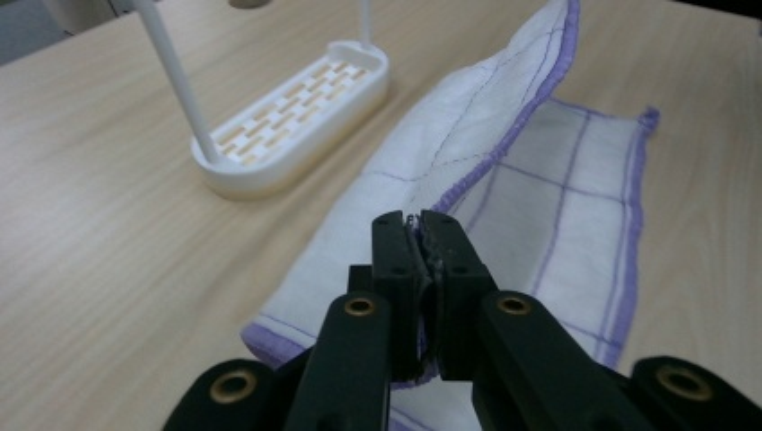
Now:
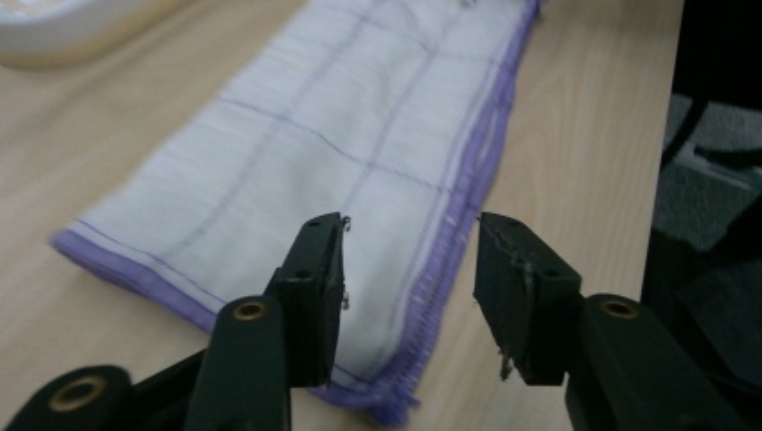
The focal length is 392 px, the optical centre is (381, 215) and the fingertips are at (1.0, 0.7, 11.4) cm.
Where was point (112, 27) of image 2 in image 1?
[302, 162]
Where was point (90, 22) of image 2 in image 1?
[292, 162]
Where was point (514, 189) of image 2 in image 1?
[673, 336]
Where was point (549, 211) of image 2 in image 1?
[712, 359]
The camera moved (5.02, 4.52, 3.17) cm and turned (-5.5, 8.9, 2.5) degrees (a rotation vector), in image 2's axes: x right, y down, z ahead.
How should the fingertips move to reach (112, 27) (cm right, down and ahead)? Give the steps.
Same point in image 1: (302, 162)
Lens distortion: small
With the camera's turn undone = (302, 162) rotated by (5.5, -8.9, -2.5) degrees = (231, 125)
Disparity in x = 231 - 112 = 119 px
Pixels from centre = 231 - 381 = -150 px
Depth = (focal length · move right - pixels from centre · move ahead) / disparity = (392 · 5.02 - (-150) · 3.17) / 119 = (1967.84 - (-475.5)) / 119 = 2443.34 / 119 = 20.5 cm
Right of the camera ≈ -14.2 cm
Down from the camera ≈ -10.0 cm
Offset = (right, down, depth) - fingertips = (-14.2, -10.0, 20.5) - (1.0, 0.7, 11.4) = (-15.2, -10.7, 9.1) cm
Between the fingers? no
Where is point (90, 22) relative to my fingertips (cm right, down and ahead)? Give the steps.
Same point in image 1: (292, 162)
Lens distortion: small
With the camera's turn undone = (292, 162) rotated by (5.5, -8.9, -2.5) degrees = (219, 125)
Disparity in x = 219 - 90 = 129 px
Pixels from centre = 219 - 381 = -162 px
Depth = (focal length · move right - pixels from centre · move ahead) / disparity = (392 · 5.02 - (-162) · 3.17) / 129 = (1967.84 - (-513.54)) / 129 = 2481.38 / 129 = 19.2 cm
Right of the camera ≈ -14.4 cm
Down from the camera ≈ -9.6 cm
Offset = (right, down, depth) - fingertips = (-14.4, -9.6, 19.2) - (1.0, 0.7, 11.4) = (-15.4, -10.3, 7.8) cm
Between the fingers? no
